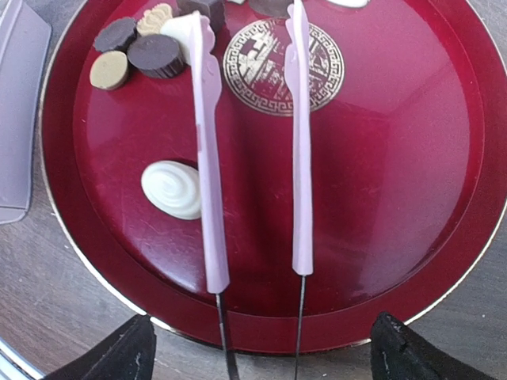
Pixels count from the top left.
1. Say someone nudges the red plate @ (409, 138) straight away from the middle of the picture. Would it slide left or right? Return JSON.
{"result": "right"}
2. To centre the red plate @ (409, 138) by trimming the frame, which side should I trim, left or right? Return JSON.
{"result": "left"}
